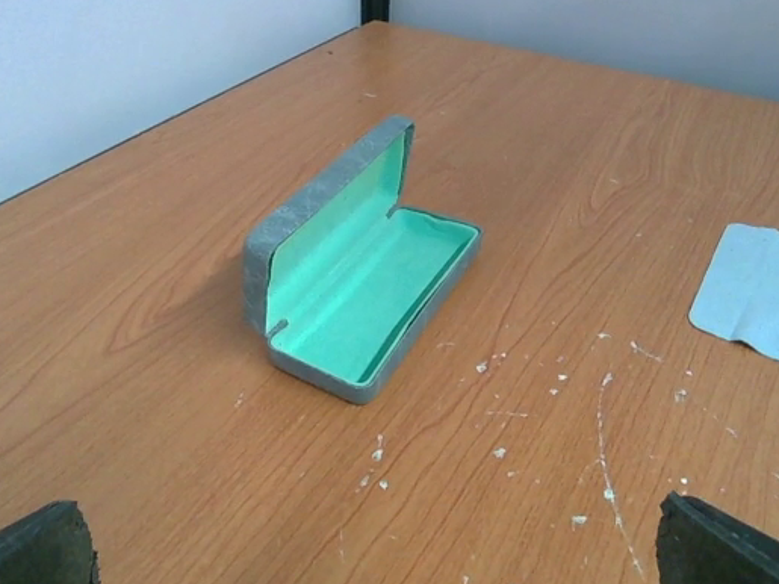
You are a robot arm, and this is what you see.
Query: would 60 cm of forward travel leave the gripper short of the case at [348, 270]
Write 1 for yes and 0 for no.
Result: 0
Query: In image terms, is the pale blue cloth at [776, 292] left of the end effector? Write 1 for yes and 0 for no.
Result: 0
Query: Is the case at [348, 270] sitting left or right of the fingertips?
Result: Left
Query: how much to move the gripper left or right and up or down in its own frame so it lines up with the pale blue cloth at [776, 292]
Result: Right: 26.2 cm, down: 7.0 cm
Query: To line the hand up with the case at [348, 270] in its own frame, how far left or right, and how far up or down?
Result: Left: 1.3 cm, down: 5.6 cm
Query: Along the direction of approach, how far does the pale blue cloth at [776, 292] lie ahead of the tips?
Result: Approximately 28.1 cm
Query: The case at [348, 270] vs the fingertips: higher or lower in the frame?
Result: Higher
